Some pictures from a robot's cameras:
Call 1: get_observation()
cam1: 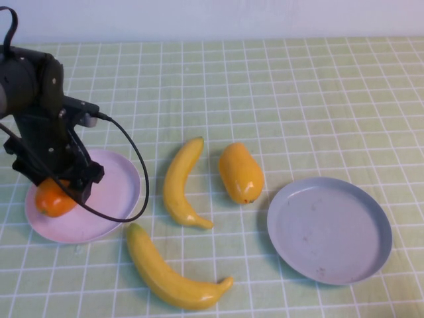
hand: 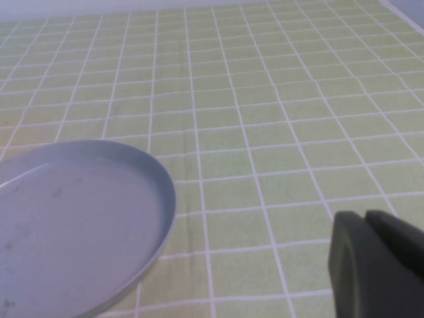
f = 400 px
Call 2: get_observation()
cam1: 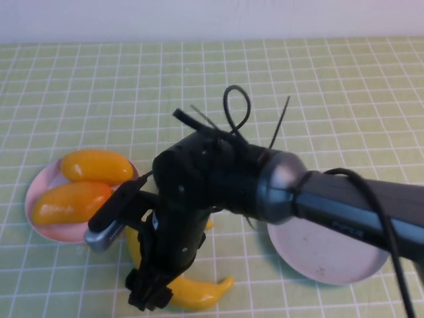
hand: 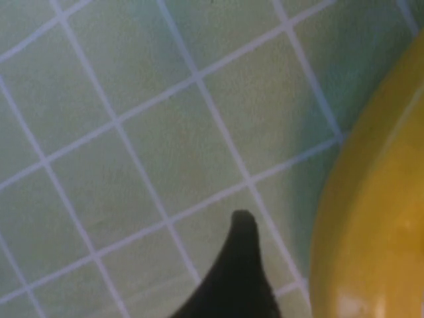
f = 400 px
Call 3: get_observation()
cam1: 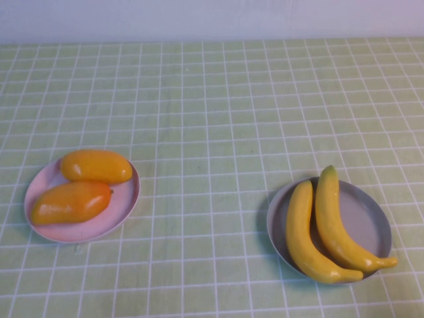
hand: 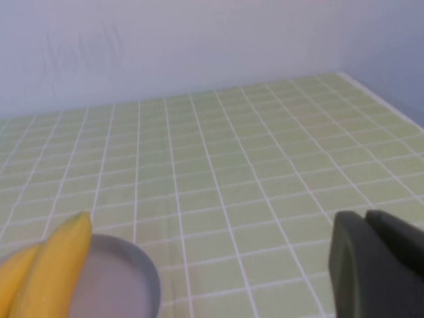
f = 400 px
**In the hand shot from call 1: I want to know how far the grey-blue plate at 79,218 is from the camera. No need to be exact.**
The depth is 34 cm.

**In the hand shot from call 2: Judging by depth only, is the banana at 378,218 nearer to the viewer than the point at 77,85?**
Yes

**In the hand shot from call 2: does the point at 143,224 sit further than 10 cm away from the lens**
Yes

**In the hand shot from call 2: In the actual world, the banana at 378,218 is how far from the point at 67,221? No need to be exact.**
roughly 15 cm

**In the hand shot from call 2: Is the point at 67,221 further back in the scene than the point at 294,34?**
Yes

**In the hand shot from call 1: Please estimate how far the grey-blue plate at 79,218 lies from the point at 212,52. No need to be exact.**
It's about 34 cm.

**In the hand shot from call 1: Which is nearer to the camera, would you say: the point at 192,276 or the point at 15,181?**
Should be the point at 192,276.

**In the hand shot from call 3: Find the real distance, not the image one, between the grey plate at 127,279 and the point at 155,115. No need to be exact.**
It's about 39 cm.

